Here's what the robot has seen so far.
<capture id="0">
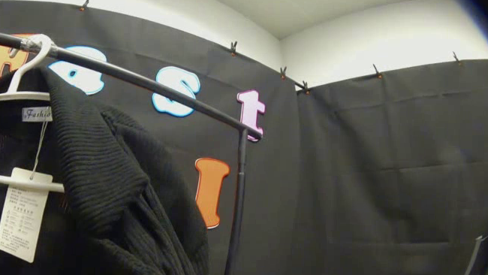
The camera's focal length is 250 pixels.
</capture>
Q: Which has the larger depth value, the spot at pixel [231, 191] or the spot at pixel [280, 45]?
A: the spot at pixel [280, 45]
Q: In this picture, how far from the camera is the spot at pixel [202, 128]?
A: 3.5 feet
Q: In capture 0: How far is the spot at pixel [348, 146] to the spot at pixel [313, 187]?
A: 1.1 feet
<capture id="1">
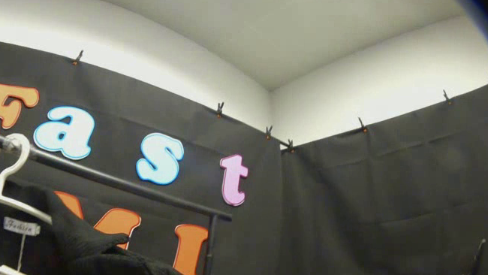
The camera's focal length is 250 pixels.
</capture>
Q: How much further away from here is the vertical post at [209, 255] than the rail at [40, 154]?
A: 0.7 feet
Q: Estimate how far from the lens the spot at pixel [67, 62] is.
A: 3.0 feet
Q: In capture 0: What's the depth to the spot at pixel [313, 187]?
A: 4.3 feet
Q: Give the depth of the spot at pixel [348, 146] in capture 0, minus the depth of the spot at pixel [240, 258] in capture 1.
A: 0.6 feet
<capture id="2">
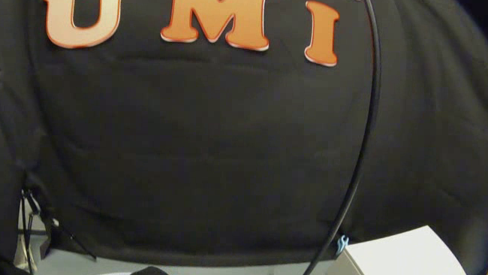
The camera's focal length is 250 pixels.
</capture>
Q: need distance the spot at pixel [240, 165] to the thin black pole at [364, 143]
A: 1.9 feet
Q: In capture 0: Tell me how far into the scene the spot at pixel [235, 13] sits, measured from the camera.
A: 8.1 feet
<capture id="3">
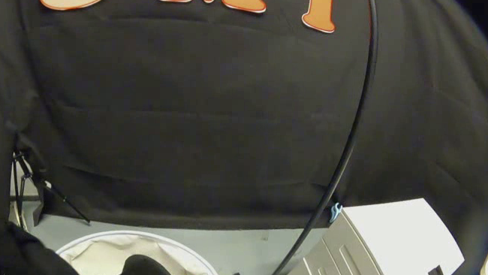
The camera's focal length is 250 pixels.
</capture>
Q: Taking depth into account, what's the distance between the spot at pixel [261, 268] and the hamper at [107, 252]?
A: 2.6 feet
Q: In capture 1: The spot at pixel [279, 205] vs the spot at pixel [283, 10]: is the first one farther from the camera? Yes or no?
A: no
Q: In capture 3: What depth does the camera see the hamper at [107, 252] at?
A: 1.5 feet
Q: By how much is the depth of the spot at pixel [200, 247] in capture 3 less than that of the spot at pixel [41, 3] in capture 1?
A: 0.5 feet
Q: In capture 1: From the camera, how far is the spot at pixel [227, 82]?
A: 8.7 feet
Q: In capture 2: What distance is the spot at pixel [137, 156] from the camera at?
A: 2.7 feet
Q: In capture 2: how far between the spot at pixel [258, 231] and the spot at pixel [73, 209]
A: 2.8 feet
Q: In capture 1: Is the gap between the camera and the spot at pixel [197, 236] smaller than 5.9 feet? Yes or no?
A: yes
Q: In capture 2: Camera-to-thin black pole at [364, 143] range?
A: 1.5 feet
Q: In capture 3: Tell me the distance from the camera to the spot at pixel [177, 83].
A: 2.7 feet
